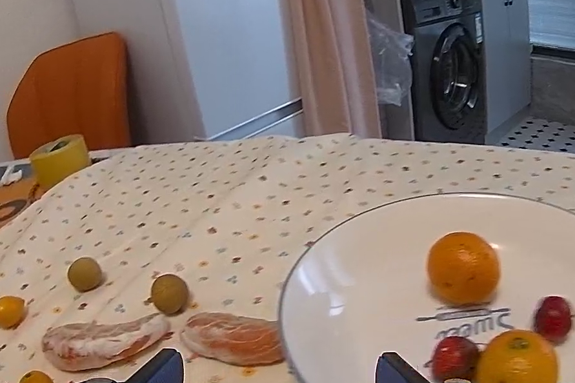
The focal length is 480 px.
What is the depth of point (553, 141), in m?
2.11
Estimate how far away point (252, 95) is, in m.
1.15
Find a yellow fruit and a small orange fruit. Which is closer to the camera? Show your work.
Yellow fruit: pixel (519, 361), depth ≈ 18.5 cm
Small orange fruit: pixel (462, 262), depth ≈ 24.9 cm
Comparison: 18.5 < 24.9
Answer: yellow fruit
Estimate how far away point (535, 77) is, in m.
2.29
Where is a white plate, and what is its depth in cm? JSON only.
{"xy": [358, 297], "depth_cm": 27.9}
